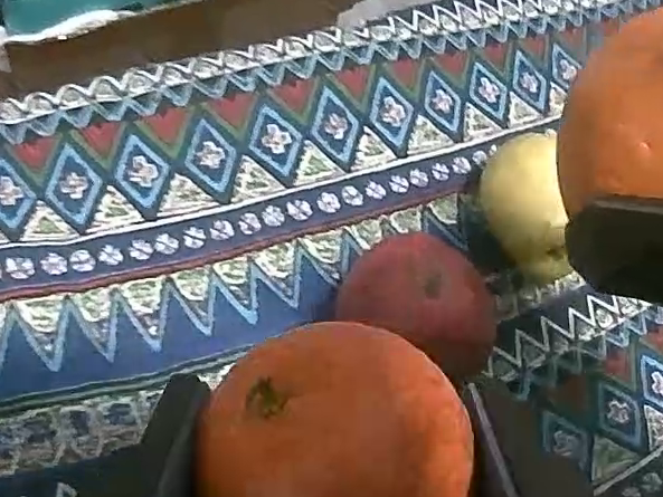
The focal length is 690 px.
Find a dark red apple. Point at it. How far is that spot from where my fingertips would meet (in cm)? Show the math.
Where the fingertips would meet: at (329, 393), depth ≈ 13.1 cm
Dark red apple: at (413, 286), depth ≈ 28.3 cm
Ahead = object depth - fingertip depth = 28.3 - 13.1 = 15.2 cm
Right of the fingertips ≈ 3.4 cm
Down from the fingertips ≈ -0.5 cm
Distance = √(ahead² + right² + down²) = √(15.2² + 3.4² + (-0.5)²) = 15.6 cm
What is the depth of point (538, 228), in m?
0.321
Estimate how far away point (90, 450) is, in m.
0.254
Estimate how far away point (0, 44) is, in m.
0.447
